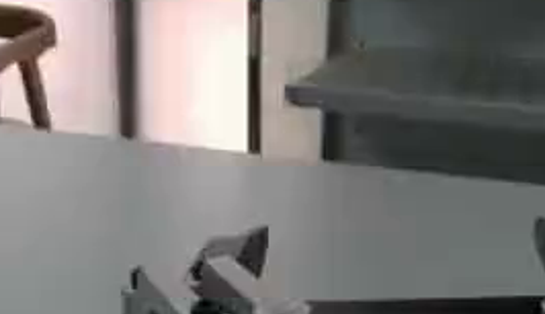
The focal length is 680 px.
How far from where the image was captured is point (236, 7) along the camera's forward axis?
1856 millimetres

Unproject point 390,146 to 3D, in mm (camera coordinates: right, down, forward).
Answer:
(271, -23, 1541)

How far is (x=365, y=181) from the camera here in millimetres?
585

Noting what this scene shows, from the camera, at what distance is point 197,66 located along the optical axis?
1.960 m

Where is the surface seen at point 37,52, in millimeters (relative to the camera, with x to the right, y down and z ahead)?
(-556, -256, 1738)

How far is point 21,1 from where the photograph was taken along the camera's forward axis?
2147mm

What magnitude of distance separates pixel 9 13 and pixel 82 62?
24.6 cm

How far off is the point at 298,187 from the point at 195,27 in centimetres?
142.3

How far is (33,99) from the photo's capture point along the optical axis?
1.769 m

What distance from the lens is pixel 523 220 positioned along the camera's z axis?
1.644 feet

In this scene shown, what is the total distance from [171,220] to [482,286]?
0.230 meters

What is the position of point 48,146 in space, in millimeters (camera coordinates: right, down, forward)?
(-209, -12, 691)

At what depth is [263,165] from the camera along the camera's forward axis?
629 mm

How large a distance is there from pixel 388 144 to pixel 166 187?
40.20 inches

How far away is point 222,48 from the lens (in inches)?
75.22

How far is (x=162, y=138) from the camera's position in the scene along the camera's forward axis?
2.072 metres
